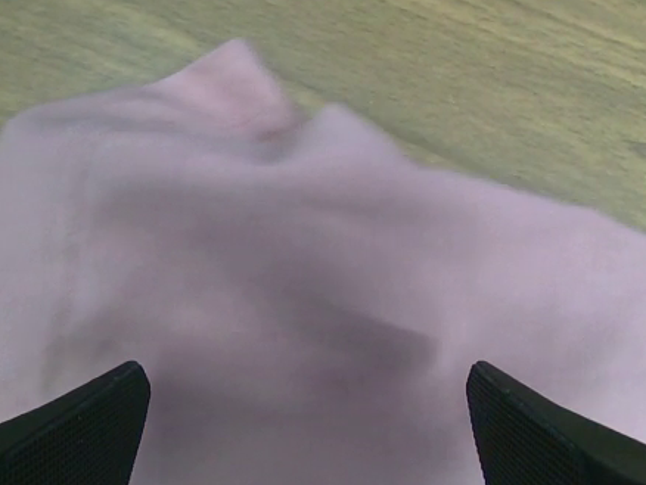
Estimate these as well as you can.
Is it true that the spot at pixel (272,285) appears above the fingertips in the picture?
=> Yes.
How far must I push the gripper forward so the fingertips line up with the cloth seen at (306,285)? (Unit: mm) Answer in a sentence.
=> Measured along the approach axis, the fingertips are short of the cloth seen at (306,285) by 24 mm.
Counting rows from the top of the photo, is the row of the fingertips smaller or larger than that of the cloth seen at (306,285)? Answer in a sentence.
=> The row number is larger for the fingertips.
